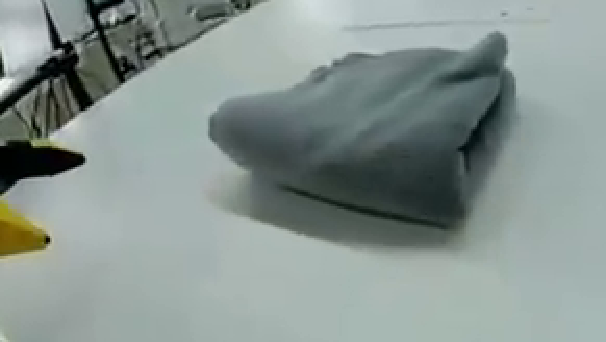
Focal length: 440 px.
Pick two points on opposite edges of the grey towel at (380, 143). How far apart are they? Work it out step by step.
Actual span ≈ 19.0 cm
Opposite edges: (238, 164), (496, 126)
Span in pixels = √((496 - 238)² + (164 - 126)²) = 261 px
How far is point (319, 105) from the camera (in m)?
0.30
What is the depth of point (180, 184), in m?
0.38
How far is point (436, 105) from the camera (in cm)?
25.7
